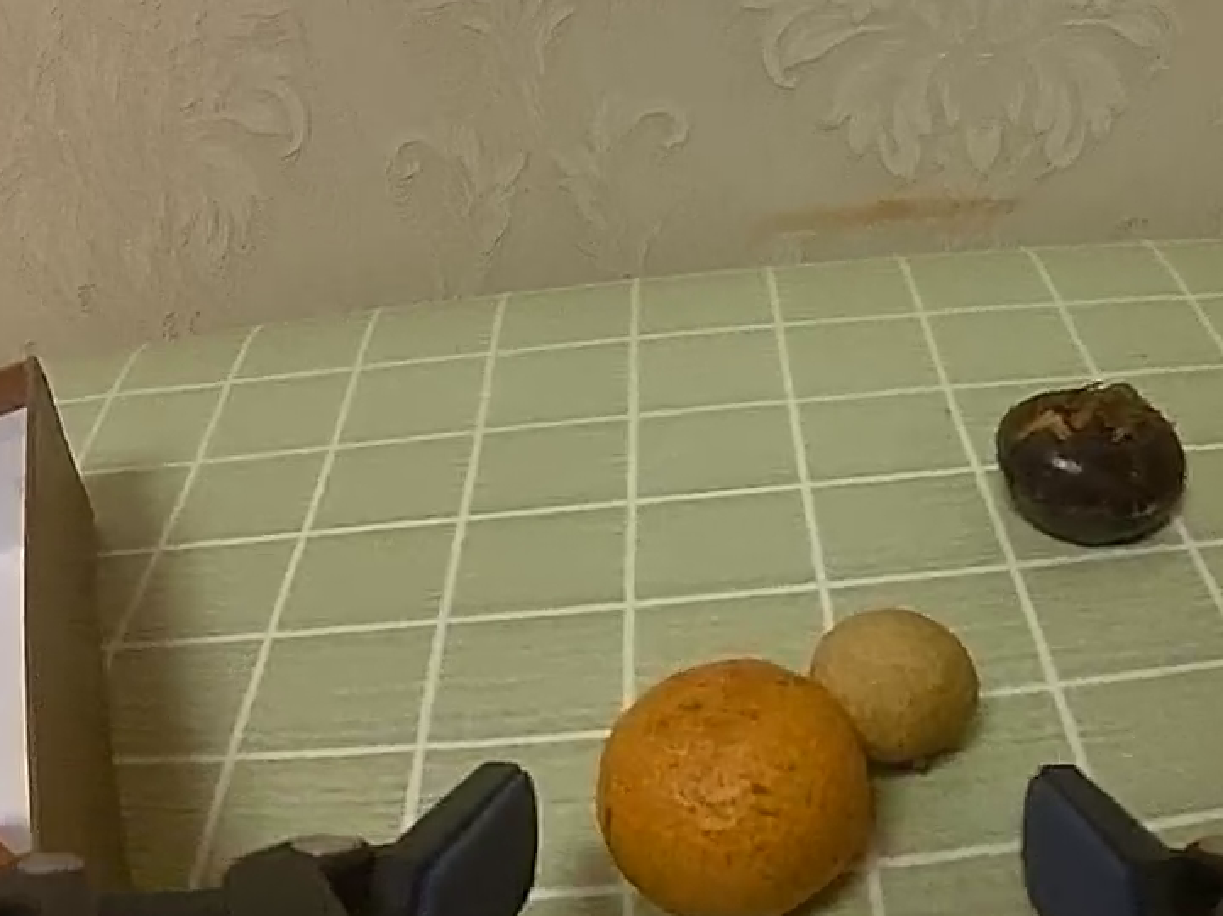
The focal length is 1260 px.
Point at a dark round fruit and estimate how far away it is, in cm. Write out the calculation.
Pixel: (1093, 463)
Endpoints: (1000, 464), (1184, 464)
Size in the image = 1184 - 1000 = 184 px
Real size ≈ 3.8 cm
Distance from the camera = focal length * real size / size in the image = 1260 * 3.8 / 184 = 26.0 cm
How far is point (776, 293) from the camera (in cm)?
34.8
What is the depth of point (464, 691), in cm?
22.8
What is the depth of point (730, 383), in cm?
31.2
